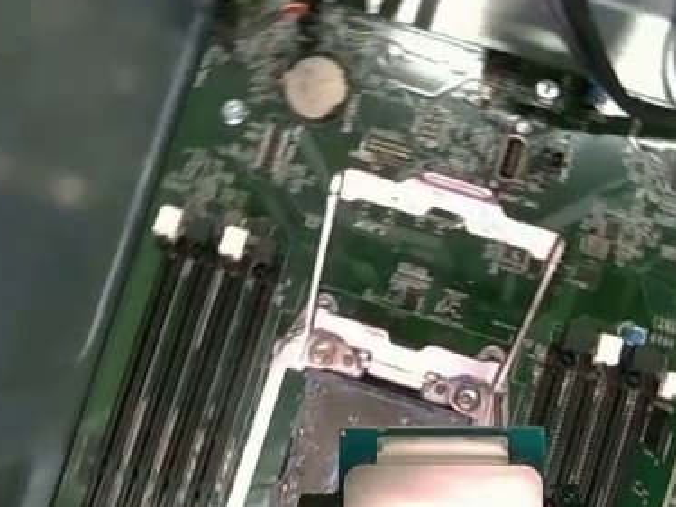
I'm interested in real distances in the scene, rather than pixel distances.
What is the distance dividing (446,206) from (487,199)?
0.013 metres

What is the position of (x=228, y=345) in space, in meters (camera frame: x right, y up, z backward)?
(-0.034, -0.029, -0.229)

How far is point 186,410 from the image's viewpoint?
22.7cm

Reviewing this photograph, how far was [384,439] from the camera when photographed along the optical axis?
0.511 feet

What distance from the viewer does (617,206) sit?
22.1 cm

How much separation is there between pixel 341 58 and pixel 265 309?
8.4cm

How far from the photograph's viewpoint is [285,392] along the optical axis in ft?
0.742

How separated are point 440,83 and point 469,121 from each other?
1.6 cm

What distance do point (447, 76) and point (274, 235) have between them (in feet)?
0.248

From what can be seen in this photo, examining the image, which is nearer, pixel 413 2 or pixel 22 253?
pixel 22 253

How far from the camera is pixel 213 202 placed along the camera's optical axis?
0.766 feet

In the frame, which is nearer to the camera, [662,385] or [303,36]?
[662,385]

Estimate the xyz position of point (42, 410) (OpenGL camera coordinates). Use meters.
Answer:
(-0.084, -0.045, -0.213)

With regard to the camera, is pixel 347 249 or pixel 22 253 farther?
pixel 347 249

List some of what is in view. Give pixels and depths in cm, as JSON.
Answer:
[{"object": "round coin battery", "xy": [310, 82], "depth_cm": 22.6}, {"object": "cpu cover", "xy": [435, 197], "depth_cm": 22.2}]

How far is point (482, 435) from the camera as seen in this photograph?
15.6 cm

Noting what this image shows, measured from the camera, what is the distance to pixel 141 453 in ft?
0.752

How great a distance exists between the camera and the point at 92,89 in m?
0.183
